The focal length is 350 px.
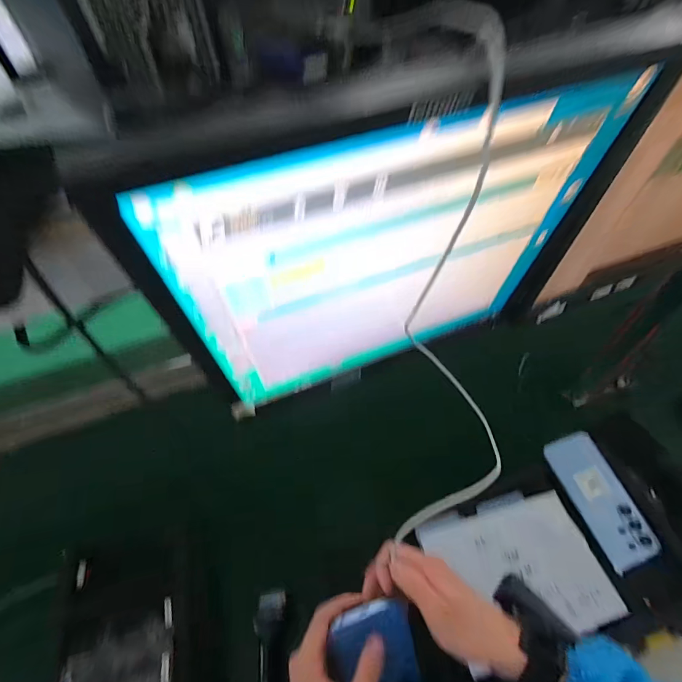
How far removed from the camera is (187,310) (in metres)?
0.244

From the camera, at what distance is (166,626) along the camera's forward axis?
561 millimetres

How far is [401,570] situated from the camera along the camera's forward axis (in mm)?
328

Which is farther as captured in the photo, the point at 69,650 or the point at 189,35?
the point at 69,650

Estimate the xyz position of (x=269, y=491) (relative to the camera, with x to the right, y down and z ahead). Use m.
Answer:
(-0.155, 0.322, 0.741)

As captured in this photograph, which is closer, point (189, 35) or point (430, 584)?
point (189, 35)

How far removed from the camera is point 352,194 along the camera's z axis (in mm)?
222

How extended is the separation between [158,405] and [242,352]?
578 mm

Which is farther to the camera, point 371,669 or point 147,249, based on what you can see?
point 371,669

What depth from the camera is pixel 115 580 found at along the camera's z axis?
2.002 feet

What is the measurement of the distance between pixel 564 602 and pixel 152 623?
2.057ft

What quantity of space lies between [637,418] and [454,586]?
81.9 cm

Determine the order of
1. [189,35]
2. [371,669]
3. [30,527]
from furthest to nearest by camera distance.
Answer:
[30,527] > [371,669] > [189,35]

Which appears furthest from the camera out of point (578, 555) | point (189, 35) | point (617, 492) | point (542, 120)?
point (617, 492)

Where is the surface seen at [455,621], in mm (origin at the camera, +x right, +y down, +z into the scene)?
(101, 248, 300)

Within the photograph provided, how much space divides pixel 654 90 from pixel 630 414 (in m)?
0.854

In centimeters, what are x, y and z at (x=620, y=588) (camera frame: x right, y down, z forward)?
(34.4, 30.6, 42.2)

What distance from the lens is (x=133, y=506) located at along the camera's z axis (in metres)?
0.694

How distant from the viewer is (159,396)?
778mm

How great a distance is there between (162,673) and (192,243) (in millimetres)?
662

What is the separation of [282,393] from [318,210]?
238mm

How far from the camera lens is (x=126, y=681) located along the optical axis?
52.3cm

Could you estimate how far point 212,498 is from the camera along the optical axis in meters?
0.700
